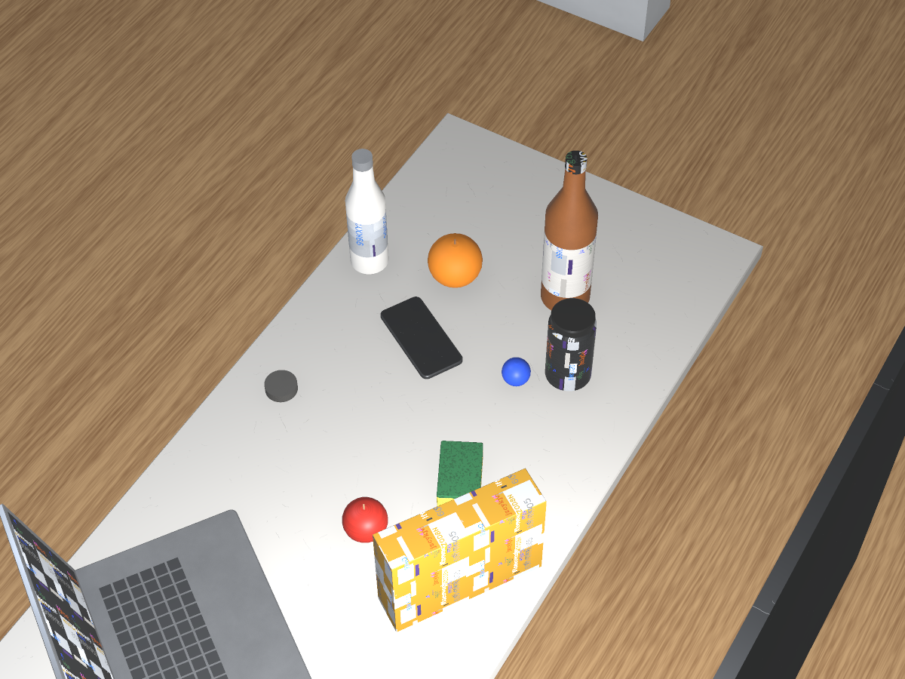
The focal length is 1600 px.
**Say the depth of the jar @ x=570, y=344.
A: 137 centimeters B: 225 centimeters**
B

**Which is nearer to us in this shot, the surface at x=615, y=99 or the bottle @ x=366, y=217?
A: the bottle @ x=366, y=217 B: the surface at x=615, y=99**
A

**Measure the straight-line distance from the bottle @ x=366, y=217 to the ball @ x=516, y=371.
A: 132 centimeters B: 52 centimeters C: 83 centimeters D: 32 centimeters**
D

